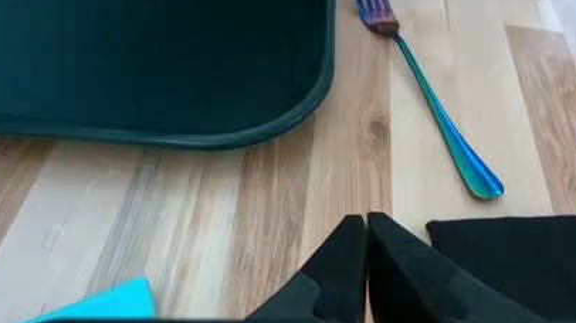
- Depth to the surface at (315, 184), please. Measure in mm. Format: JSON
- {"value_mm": 235}
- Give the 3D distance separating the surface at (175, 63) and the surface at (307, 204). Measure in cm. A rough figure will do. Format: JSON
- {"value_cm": 12}
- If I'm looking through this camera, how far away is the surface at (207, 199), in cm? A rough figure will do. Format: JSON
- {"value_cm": 23}
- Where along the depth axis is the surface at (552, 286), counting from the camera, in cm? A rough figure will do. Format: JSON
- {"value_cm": 20}
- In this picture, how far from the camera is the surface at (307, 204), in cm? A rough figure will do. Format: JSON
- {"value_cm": 23}
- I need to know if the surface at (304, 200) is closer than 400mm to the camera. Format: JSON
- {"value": true}
